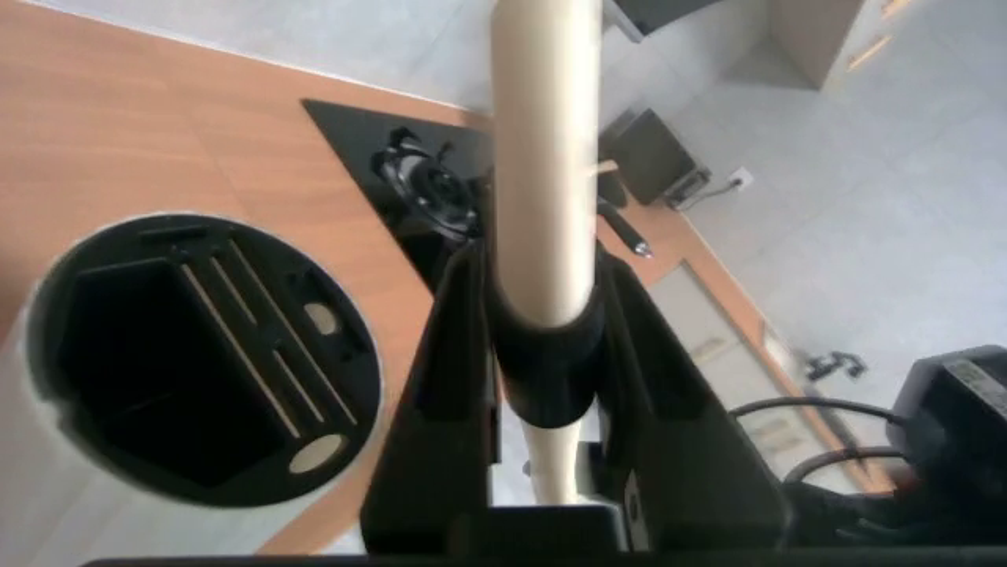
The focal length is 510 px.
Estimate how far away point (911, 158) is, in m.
1.482
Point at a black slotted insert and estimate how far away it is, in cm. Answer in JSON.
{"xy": [206, 363], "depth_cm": 20.1}
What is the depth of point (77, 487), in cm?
14.6
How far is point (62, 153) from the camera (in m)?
0.399
